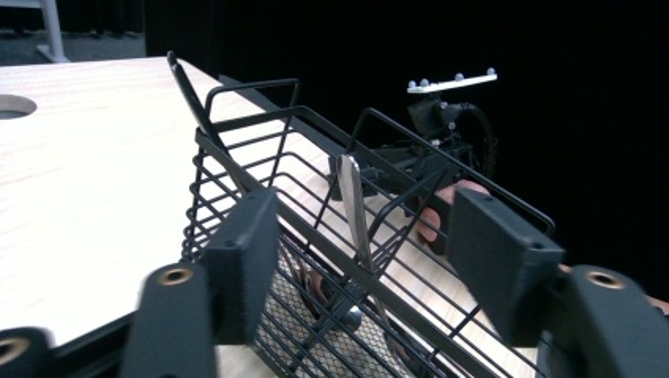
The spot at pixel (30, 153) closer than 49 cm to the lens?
Yes.
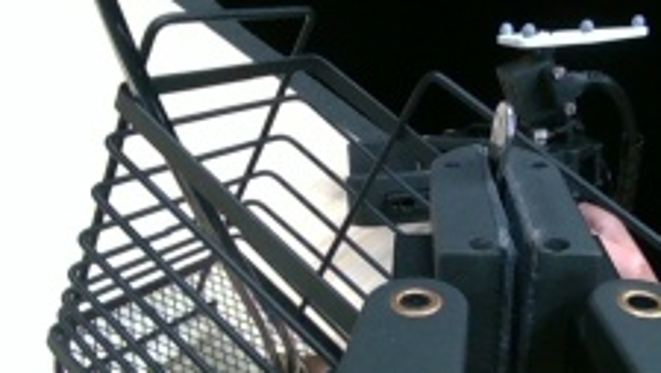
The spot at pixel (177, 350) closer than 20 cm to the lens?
No.
